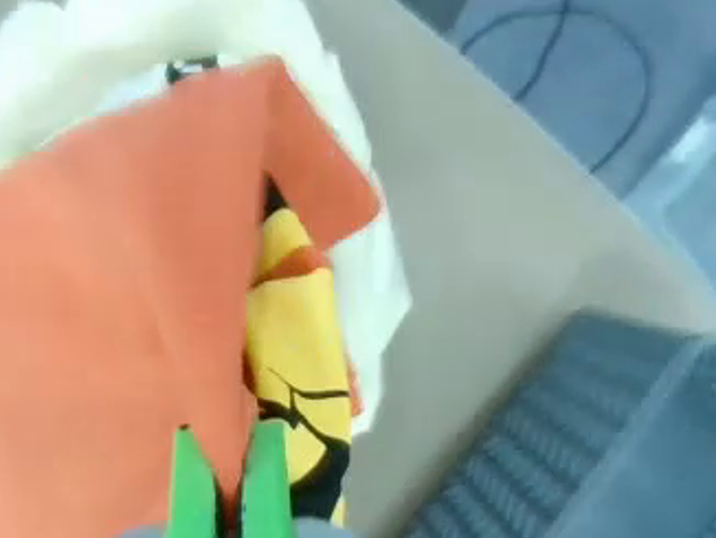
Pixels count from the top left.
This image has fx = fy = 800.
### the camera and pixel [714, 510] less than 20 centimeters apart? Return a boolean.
False

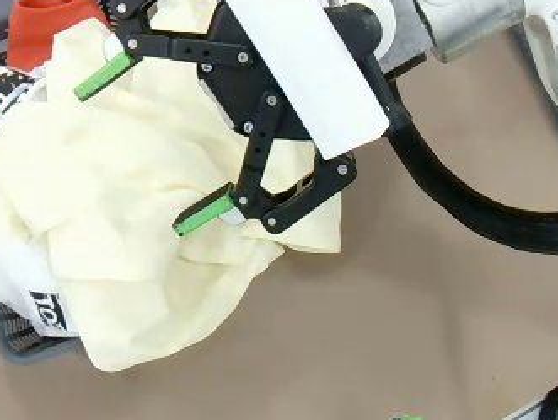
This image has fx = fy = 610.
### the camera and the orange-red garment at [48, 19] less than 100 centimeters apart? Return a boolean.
True

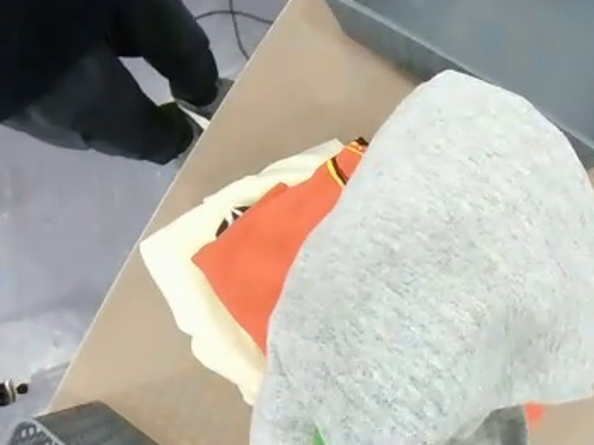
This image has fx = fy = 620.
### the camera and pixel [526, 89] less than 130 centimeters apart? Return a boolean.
True

